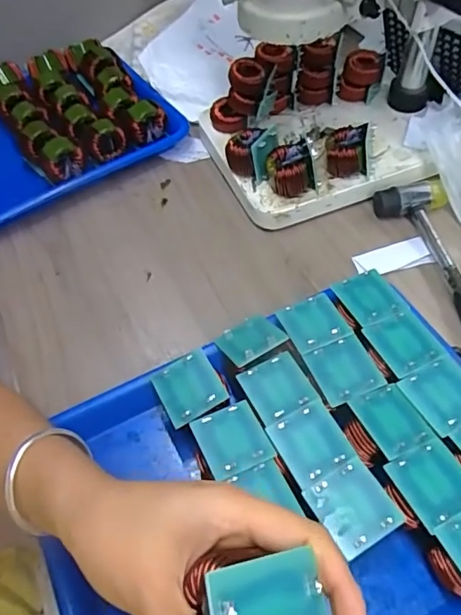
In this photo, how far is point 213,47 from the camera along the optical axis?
64.4cm

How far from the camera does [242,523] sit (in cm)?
19.5

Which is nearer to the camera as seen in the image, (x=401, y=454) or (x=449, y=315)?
(x=401, y=454)

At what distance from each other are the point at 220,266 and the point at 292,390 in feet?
0.58

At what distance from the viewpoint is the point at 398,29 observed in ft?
1.92

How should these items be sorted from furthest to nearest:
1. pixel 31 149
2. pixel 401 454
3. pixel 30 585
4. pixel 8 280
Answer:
pixel 31 149
pixel 8 280
pixel 30 585
pixel 401 454

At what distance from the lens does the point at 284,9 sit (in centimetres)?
40.8

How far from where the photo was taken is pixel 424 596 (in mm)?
320

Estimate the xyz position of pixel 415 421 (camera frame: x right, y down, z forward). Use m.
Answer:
(0.127, 0.078, 0.347)

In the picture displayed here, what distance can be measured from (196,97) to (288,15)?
9.72 inches

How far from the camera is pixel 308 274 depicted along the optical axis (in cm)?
48.5

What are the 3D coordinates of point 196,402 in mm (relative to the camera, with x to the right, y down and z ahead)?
(-25, 68, 357)

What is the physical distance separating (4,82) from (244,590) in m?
0.66

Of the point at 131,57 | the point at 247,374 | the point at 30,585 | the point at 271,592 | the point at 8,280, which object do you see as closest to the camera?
the point at 271,592

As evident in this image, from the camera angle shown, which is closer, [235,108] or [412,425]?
[412,425]

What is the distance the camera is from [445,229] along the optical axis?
518 mm

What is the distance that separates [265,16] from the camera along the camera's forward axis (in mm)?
412

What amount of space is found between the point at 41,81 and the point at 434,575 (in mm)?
676

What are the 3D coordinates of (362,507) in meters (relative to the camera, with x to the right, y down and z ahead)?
(0.081, 0.124, 0.312)

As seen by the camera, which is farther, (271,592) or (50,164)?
(50,164)

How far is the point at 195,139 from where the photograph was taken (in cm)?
61.7

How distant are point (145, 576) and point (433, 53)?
1.922 feet

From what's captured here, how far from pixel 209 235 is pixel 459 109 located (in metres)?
0.29
